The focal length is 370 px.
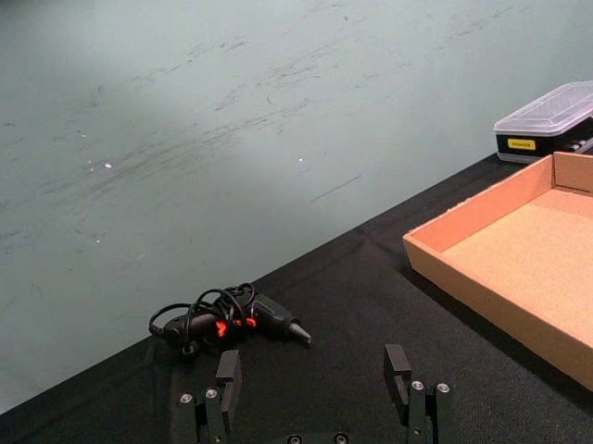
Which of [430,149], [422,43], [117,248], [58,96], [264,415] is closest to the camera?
[264,415]

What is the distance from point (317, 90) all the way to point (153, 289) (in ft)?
1.609

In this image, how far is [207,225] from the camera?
692 mm

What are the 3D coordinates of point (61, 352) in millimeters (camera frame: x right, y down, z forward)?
(-443, 256, 678)

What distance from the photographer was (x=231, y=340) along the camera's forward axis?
36.4cm

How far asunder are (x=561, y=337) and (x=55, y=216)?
693mm

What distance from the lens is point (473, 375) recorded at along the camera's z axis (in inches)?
9.54

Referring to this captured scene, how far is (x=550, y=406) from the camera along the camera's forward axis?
20.9 cm

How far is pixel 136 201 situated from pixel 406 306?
50.7 centimetres

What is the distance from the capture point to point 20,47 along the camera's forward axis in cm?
53.2

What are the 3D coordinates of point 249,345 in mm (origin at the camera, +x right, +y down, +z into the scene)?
(-46, 124, 350)

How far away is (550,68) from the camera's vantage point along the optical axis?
2.708 ft

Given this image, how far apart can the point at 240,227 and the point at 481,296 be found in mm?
511

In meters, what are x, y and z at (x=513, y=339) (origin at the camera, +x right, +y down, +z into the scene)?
(0.152, 0.086, 0.255)

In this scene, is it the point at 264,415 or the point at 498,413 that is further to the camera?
the point at 264,415

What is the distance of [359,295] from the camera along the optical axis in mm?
359

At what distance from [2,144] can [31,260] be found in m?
0.195

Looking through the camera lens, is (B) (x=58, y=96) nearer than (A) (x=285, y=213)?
Yes

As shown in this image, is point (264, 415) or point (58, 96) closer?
point (264, 415)

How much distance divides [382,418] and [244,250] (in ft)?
1.715

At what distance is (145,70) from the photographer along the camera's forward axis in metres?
0.587

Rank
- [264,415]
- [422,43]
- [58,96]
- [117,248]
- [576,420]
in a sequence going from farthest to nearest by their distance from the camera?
[422,43] → [117,248] → [58,96] → [264,415] → [576,420]

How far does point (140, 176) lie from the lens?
631 mm
